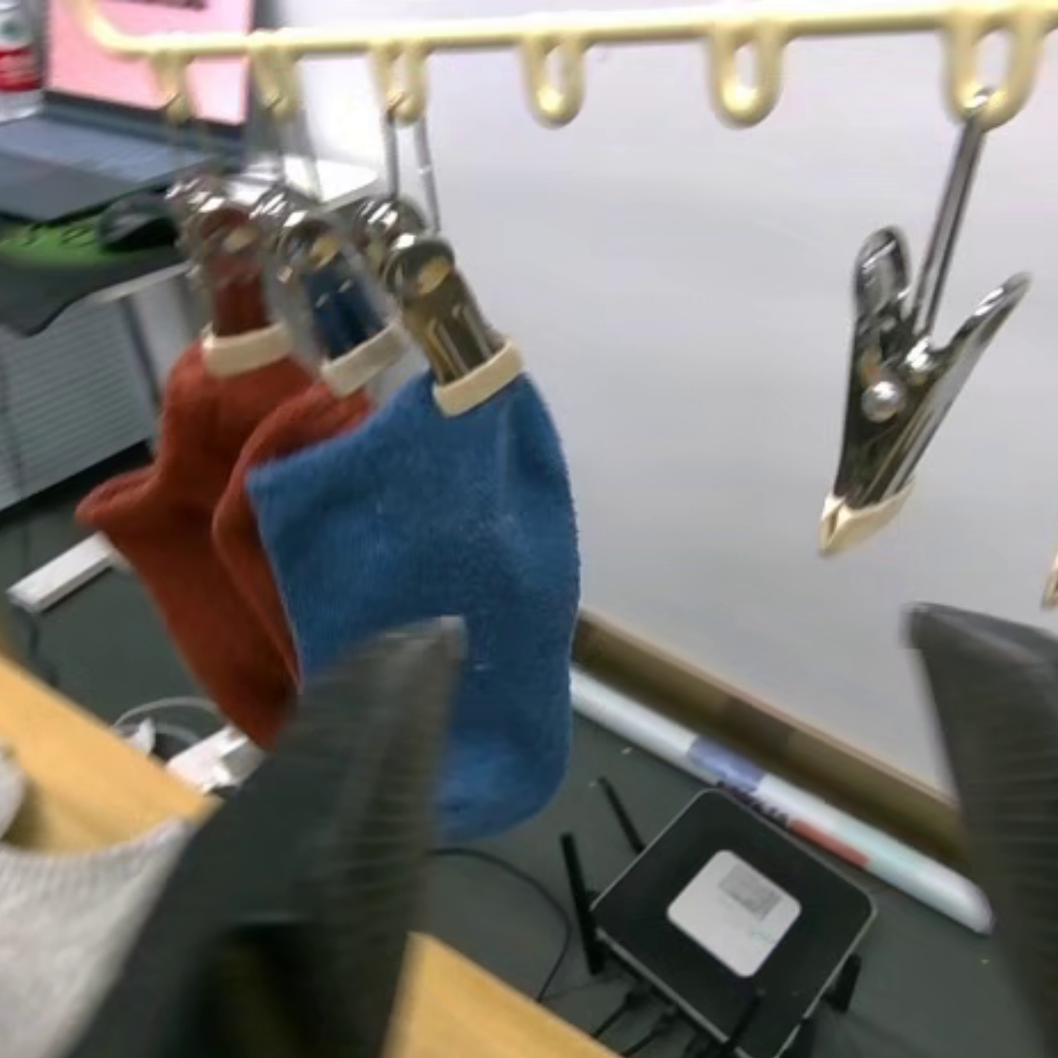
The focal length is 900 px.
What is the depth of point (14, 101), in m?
1.117
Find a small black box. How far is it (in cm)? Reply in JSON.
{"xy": [730, 906], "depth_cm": 94.3}
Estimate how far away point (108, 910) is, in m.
0.291
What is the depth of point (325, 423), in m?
0.261
